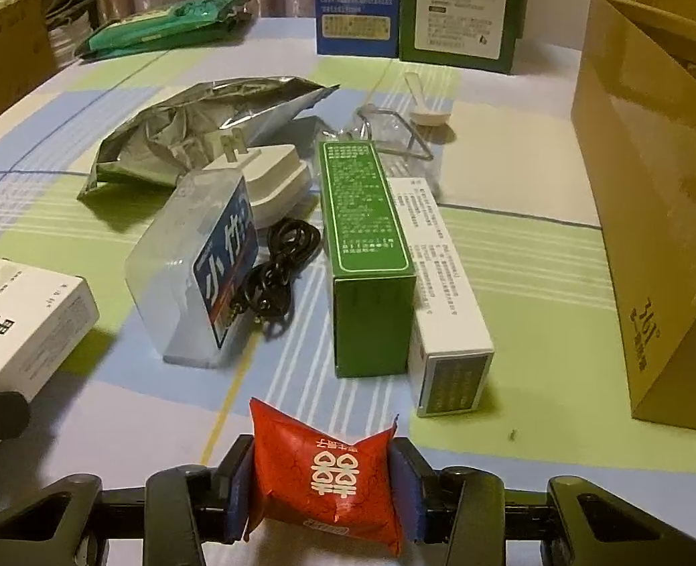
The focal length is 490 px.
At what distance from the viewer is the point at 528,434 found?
0.189m

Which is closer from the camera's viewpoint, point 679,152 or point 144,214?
point 679,152

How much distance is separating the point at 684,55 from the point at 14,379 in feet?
1.732

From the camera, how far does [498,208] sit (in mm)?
310

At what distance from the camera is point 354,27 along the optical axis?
500mm

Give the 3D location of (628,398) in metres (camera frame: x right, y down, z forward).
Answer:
(0.130, 0.050, 0.202)

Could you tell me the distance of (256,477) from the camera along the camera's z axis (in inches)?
4.67

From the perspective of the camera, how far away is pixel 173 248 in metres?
0.188

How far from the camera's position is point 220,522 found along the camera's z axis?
88mm

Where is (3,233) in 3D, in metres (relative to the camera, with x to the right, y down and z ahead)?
(-0.243, -0.041, 0.295)

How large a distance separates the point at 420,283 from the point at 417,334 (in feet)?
0.079

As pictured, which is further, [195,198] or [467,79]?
[467,79]

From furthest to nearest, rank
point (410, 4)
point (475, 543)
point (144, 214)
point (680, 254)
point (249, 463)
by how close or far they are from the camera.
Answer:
point (410, 4) → point (144, 214) → point (680, 254) → point (249, 463) → point (475, 543)

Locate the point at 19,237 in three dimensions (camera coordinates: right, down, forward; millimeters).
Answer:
(-225, -36, 291)

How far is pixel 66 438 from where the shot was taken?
7.17 inches

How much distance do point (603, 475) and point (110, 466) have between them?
7.87 inches

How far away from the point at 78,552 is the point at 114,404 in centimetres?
15.0

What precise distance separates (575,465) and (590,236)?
0.165m

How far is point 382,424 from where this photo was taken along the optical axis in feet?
0.635

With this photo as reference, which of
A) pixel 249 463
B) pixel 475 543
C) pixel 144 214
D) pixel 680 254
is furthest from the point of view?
pixel 144 214

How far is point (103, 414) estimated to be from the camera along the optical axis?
192 millimetres

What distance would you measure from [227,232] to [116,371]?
0.082 m

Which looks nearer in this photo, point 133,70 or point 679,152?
point 679,152
